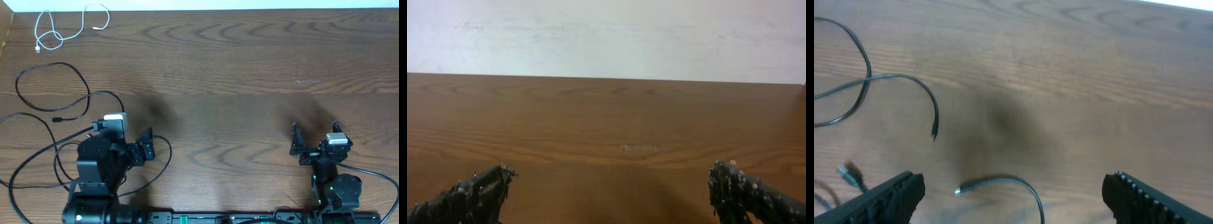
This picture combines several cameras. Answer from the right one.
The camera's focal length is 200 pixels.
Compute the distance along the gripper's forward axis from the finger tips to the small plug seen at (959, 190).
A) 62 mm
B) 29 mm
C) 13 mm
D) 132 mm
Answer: D) 132 mm
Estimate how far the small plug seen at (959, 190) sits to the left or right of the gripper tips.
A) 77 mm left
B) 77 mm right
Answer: A) 77 mm left
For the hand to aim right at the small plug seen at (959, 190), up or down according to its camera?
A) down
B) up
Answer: A) down
